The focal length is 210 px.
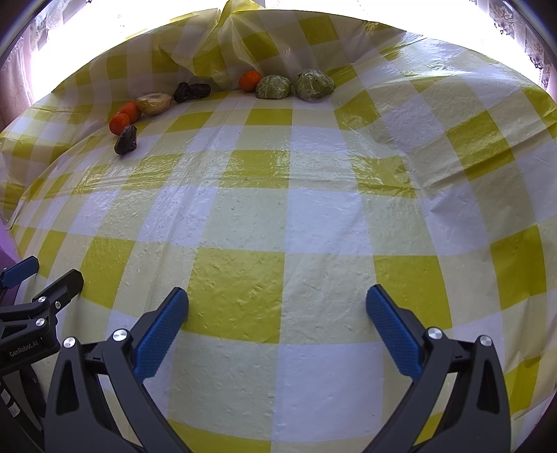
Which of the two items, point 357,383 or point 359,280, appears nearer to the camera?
point 357,383

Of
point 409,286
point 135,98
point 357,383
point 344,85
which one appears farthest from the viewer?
point 135,98

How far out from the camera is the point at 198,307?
116 millimetres

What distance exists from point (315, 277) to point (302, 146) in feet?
0.470

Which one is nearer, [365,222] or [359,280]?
[359,280]

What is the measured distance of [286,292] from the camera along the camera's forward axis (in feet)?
0.402

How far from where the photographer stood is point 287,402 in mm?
84

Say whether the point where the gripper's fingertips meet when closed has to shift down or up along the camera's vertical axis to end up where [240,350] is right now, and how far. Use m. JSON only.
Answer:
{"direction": "down", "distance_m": 0.029}

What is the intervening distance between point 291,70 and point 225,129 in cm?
19.4

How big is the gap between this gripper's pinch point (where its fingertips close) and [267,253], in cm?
2.4

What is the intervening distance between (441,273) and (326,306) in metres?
0.095

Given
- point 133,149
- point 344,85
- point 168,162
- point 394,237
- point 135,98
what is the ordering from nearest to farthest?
point 394,237 → point 168,162 → point 133,149 → point 344,85 → point 135,98

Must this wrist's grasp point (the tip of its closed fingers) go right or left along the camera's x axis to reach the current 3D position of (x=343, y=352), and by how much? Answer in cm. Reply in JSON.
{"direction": "right", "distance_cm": 3.5}

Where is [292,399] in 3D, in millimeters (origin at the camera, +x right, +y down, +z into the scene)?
(7, 87, 85)

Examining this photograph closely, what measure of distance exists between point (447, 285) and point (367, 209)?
8.9 cm

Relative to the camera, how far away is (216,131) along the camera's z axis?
237 millimetres

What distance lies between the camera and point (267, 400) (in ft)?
0.280

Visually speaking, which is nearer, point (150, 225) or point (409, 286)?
point (409, 286)

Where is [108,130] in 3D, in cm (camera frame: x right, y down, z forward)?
(-33.5, -19.5, 29.2)

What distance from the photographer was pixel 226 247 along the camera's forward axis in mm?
141

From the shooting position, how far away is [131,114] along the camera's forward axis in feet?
0.883

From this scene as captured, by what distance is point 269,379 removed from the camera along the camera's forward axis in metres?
0.093

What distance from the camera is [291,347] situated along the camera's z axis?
0.339 feet

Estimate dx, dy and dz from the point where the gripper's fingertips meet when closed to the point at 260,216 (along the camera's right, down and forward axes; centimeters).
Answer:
(-1.4, -4.6, 2.7)

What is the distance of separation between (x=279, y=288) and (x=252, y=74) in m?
0.354

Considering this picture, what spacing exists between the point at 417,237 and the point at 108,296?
23.8 cm

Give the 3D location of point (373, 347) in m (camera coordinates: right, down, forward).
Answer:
(0.054, 0.066, 0.099)
